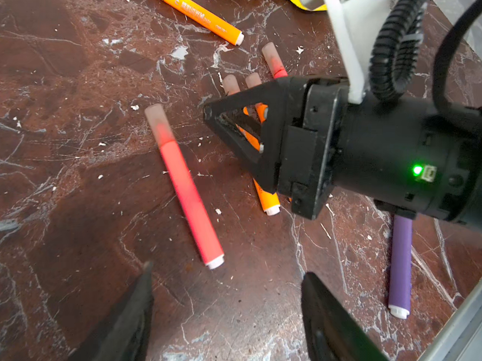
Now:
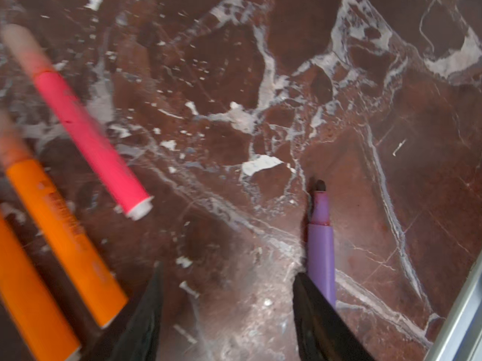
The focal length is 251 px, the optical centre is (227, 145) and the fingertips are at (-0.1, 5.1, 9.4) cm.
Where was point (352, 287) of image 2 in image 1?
[414, 254]
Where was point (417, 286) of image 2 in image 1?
[449, 272]
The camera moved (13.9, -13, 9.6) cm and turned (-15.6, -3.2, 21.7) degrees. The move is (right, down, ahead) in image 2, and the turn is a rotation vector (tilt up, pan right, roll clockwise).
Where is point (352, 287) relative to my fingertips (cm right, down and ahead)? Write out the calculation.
Same point in image 1: (414, 254)
Lens distortion: small
With the camera's turn undone = (414, 254) rotated by (15.6, 3.2, -21.7) degrees = (443, 107)
Parallax in y = 107 - 287 = -180 px
Pixels from centre = 107 - 145 = -38 px
Depth = (focal length * move down - pixels from centre * move ahead) / parallax = (251 * (-13) - (-38) * 9.6) / (-180) = (-3263 - (-364.8)) / (-180) = -2898.2 / (-180) = 16.1 cm
Right of the camera: about 8.1 cm
Down from the camera: about 8.6 cm
Offset = (right, down, depth) - fingertips = (8.1, 8.6, 16.1) - (-0.1, 5.1, 9.4) = (8.2, 3.5, 6.7) cm
If I closed now, would that point be between the fingertips? no
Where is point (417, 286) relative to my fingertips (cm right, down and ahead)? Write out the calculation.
Same point in image 1: (449, 272)
Lens distortion: small
With the camera's turn undone = (449, 272) rotated by (15.6, 3.2, -21.7) degrees = (482, 111)
Parallax in y = 111 - 286 = -175 px
Pixels from centre = 111 - 145 = -34 px
Depth = (focal length * move down - pixels from centre * move ahead) / parallax = (251 * (-13) - (-34) * 9.6) / (-175) = (-3263 - (-326.4)) / (-175) = -2936.6 / (-175) = 16.8 cm
Right of the camera: about 12.8 cm
Down from the camera: about 9.0 cm
Offset = (right, down, depth) - fingertips = (12.8, 9.0, 16.8) - (-0.1, 5.1, 9.4) = (12.9, 3.9, 7.4) cm
If I closed now, would that point be between the fingertips? no
